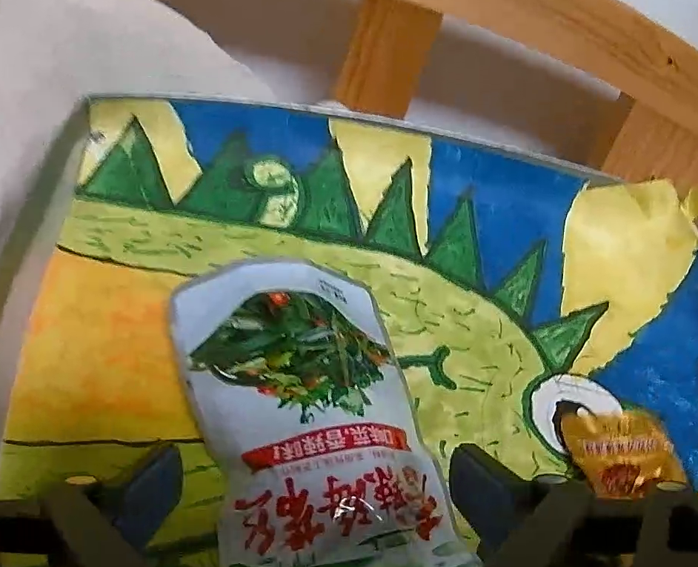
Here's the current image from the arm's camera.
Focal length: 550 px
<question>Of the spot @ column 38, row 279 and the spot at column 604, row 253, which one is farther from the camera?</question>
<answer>Comparing the spot @ column 38, row 279 and the spot at column 604, row 253, the more distant object is the spot at column 604, row 253.</answer>
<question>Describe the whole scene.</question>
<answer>A white food packet with a picture of green vegetables and red pieces lies on a colourful painting of a green spiky-backed creature, with a smaller golden-brown packet to the right. Two dark gripper fingers reach in from the bottom corners. Behind the painting are wooden bars and a pale surface.</answer>
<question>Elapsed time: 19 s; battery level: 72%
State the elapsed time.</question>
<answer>The elapsed time is 19 s.</answer>
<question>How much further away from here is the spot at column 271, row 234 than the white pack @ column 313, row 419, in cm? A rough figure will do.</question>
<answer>The difference in camera distance, the spot at column 271, row 234 minus the white pack @ column 313, row 419, is 7 cm.</answer>
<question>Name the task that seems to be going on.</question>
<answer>Picking up a food packet</answer>
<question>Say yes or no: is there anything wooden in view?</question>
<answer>Yes, there are wooden bars at the top of the photo.</answer>
